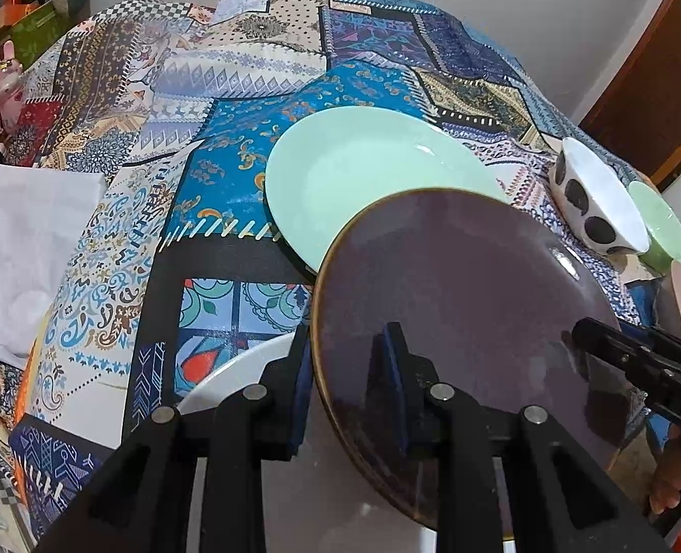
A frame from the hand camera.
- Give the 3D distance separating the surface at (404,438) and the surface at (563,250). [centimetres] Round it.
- 18 cm or so.
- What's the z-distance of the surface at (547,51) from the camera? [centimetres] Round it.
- The surface at (547,51) sits about 117 cm away.
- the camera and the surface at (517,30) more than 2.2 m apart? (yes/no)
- No.
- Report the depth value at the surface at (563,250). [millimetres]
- Approximately 171 mm.
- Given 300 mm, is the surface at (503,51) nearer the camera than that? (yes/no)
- No.
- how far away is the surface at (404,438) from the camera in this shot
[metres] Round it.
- It's 0.07 m away.
